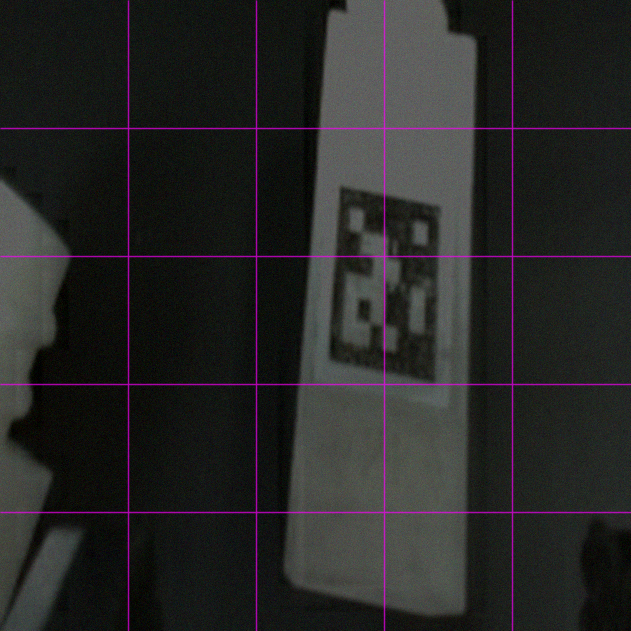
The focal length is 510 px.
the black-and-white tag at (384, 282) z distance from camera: 9.7 centimetres
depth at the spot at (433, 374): 9.4 centimetres
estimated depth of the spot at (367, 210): 9.9 centimetres
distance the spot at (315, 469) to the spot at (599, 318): 8.1 centimetres
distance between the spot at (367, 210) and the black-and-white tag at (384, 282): 0.9 centimetres
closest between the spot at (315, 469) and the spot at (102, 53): the spot at (315, 469)
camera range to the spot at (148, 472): 12.0 centimetres
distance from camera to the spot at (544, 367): 12.5 centimetres
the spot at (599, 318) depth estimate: 12.7 centimetres
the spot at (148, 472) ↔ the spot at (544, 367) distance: 9.5 centimetres
